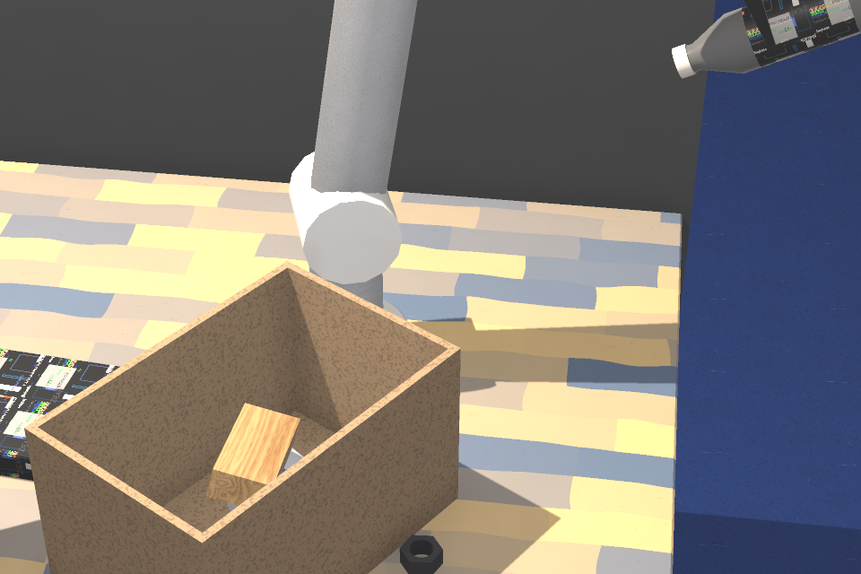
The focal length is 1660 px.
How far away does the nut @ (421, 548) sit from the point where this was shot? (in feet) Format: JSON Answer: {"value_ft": 4.7}
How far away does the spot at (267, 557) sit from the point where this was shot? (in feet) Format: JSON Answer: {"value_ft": 4.2}
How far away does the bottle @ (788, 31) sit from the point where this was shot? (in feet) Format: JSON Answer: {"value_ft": 4.9}
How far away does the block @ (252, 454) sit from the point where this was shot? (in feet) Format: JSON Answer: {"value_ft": 4.4}
